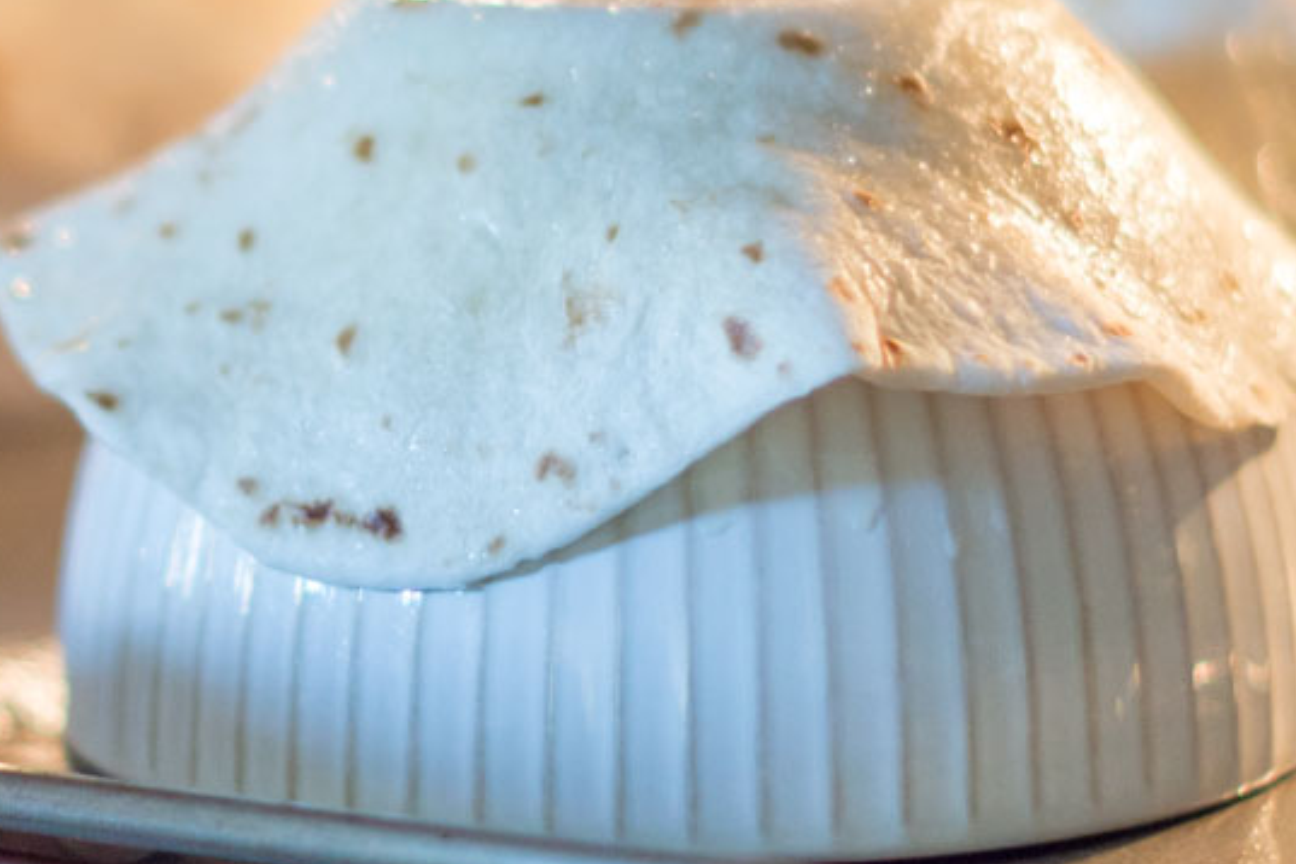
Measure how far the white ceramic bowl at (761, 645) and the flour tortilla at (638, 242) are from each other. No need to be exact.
Approximately 43 mm
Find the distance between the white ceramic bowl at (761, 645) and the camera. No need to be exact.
Approximately 560 mm
